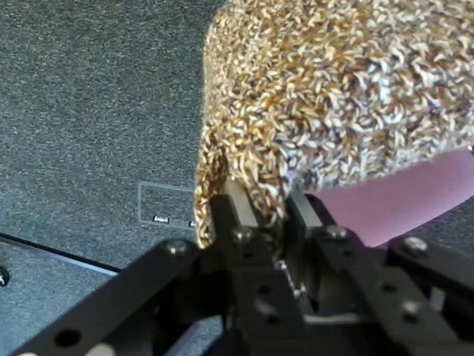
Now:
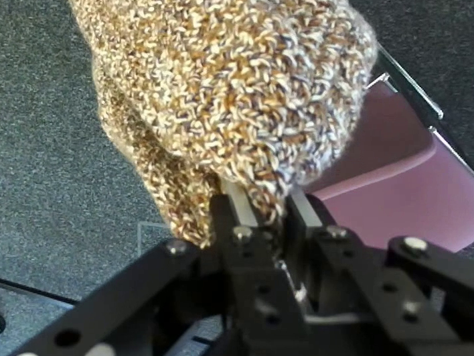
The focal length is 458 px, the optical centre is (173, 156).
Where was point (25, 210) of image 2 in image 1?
[28, 169]
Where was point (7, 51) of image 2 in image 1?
[11, 10]
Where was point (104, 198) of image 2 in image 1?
[105, 158]
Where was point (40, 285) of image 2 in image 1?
[43, 241]
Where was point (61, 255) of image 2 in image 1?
[63, 213]
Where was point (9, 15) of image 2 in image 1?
out of view
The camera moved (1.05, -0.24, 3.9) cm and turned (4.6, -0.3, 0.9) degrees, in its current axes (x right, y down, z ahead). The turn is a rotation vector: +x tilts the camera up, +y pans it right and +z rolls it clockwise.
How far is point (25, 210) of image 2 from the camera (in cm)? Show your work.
In image 1: (28, 169)
Lens distortion: small
Without the rotation = (28, 169) rotated by (-4.6, 0.3, -0.9) degrees = (30, 208)
Disparity in x = 30 - 25 = 5 px, too small to triangulate
Depth by eye ≈ 175.4 cm
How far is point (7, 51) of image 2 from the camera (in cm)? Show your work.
In image 1: (11, 10)
Lens distortion: small
Without the rotation = (11, 10) rotated by (-4.6, 0.3, -0.9) degrees = (15, 52)
Disparity in x = 15 - 7 = 8 px, too small to triangulate
Depth by eye ≈ 142.7 cm
